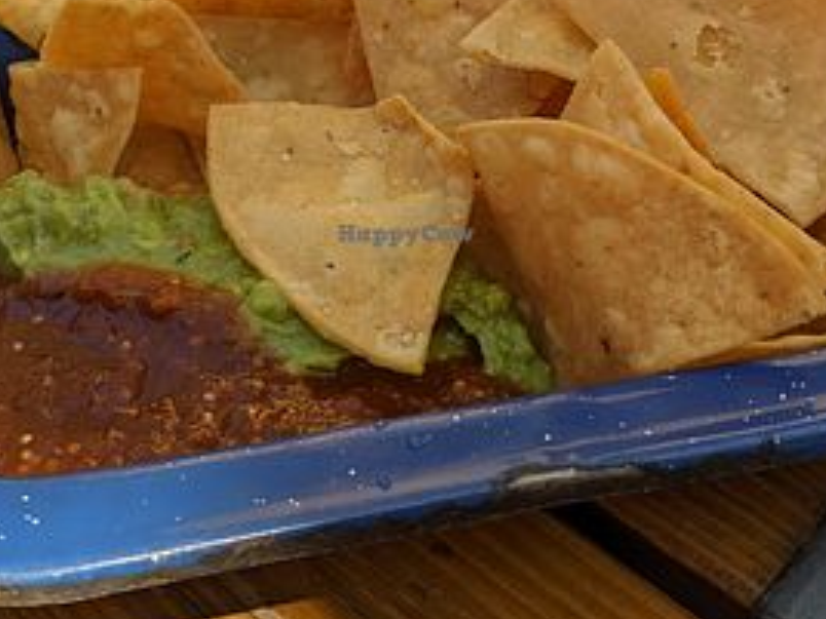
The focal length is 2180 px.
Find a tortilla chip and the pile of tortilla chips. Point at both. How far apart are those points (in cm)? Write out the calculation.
Tortilla chip: at (630, 254), depth: about 34.9 cm
Pile of tortilla chips: at (534, 84), depth: about 39.5 cm
Gap in the image plane: about 3.3 cm
Depth gap = 39.5 - 34.9 = 4.6 cm
Straight-line distance = sqrt(gap in the image plane^2 + depth gap^2) = sqrt(3.3^2 + 4.6^2) = 5.7 cm
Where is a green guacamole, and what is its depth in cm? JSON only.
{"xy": [211, 260], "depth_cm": 37.3}
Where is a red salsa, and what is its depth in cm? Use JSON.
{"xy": [127, 374], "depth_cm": 35.3}
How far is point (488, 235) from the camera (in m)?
0.38
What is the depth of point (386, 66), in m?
0.39
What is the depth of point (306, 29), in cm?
41.7
